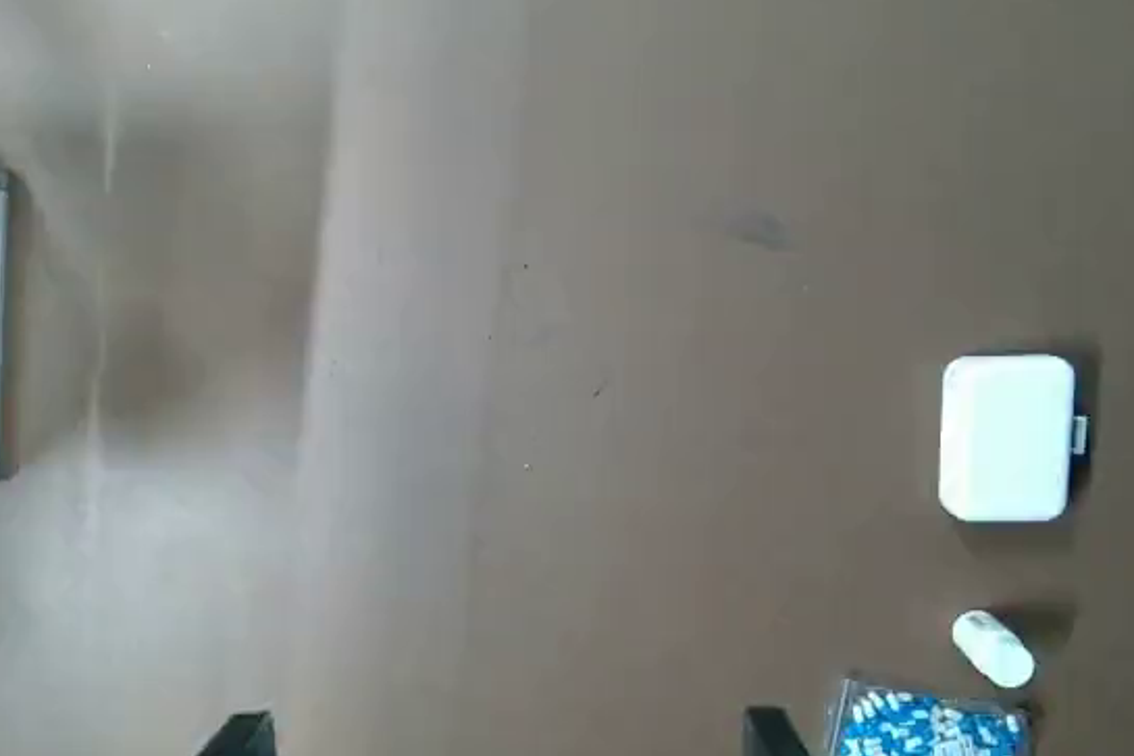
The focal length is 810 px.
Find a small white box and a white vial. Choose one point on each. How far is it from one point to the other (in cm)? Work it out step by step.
Small white box: pixel (1012, 430), depth ≈ 51.6 cm
White vial: pixel (985, 640), depth ≈ 53.8 cm
Difference across the image ≈ 14.1 cm
Depth difference = 53.8 - 51.6 = 2.2 cm
Straight-line distance = √(difference across the image² + depth difference²) = √(14.1² + 2.2²) = 14.3 cm
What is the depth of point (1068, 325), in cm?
53.3
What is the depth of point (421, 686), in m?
0.618
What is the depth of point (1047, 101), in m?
0.512
